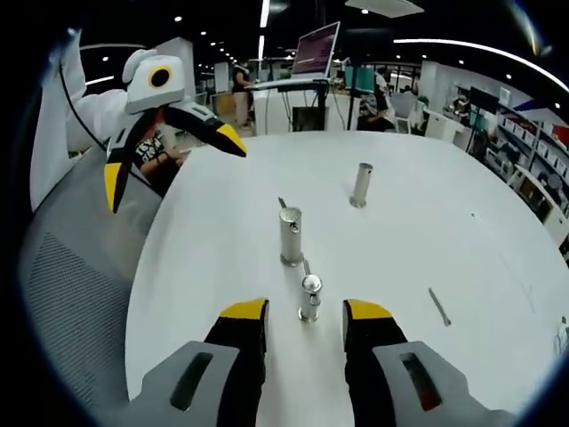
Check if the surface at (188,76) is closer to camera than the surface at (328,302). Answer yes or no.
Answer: No.
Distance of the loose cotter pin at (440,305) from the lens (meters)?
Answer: About 0.146 metres.
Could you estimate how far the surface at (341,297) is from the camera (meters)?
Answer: About 0.168 metres.
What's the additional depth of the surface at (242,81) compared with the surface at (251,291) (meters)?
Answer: About 2.518 metres.
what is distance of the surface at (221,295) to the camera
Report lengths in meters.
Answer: About 0.168 metres.
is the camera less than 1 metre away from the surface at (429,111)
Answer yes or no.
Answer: No.
